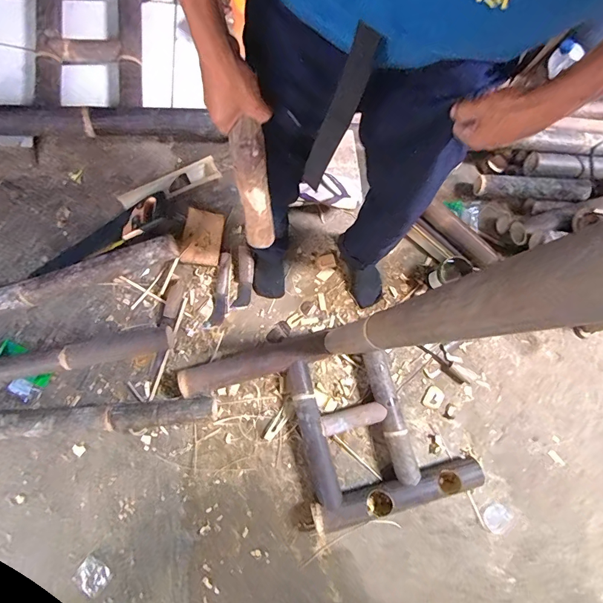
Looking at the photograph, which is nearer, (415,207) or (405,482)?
(415,207)

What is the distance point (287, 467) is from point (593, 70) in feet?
3.454

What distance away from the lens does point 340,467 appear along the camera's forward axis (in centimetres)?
109.9

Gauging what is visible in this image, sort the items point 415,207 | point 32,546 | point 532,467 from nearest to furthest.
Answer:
point 415,207
point 32,546
point 532,467

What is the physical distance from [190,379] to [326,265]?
534 mm

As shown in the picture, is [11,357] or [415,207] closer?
[415,207]

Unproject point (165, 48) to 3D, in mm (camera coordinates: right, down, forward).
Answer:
(-443, -823, 1228)

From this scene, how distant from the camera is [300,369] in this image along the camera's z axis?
1.095 meters

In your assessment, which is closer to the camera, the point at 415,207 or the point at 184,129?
the point at 415,207

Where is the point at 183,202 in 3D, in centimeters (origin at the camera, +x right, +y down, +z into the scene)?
(-35.5, -29.8, 113.6)

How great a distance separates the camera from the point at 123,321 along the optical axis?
3.565ft

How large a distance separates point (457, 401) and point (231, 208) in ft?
3.063

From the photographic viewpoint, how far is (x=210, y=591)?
1.008m

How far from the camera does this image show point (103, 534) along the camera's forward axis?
99.6 cm

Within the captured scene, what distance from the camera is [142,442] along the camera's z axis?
40.98 inches

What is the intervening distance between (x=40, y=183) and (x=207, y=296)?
58.1 centimetres

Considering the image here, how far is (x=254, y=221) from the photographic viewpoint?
25.56 inches

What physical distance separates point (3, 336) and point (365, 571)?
3.903 feet

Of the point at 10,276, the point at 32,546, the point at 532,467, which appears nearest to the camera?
the point at 32,546

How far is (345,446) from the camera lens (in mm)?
1126

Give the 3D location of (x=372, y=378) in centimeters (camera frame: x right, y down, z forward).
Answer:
(20.7, 22.3, 110.9)

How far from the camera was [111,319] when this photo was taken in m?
1.084
